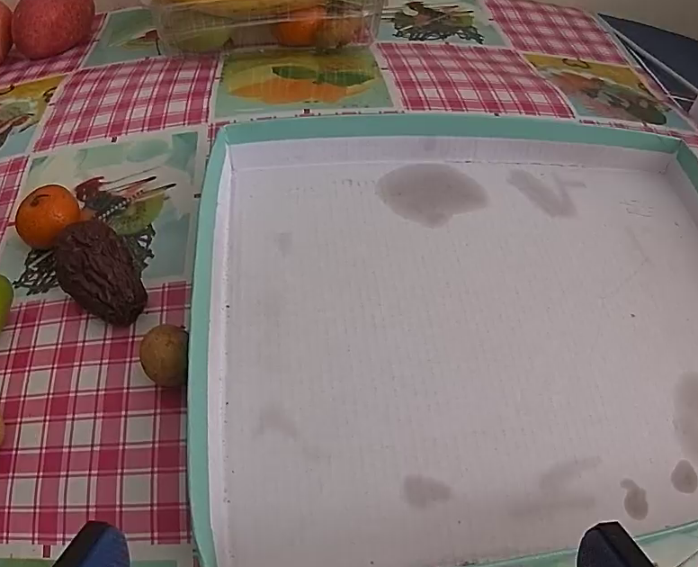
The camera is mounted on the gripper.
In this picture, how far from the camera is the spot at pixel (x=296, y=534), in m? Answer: around 0.182 metres
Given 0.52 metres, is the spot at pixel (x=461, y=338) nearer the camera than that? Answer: yes
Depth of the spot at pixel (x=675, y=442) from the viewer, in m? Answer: around 0.208 metres
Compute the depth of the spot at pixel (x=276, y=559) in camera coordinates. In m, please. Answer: around 0.176 metres
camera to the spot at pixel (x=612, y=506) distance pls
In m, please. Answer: around 0.191 metres
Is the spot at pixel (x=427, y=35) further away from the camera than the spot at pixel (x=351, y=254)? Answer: yes
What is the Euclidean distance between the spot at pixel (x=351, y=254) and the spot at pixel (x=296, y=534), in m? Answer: around 0.133 metres
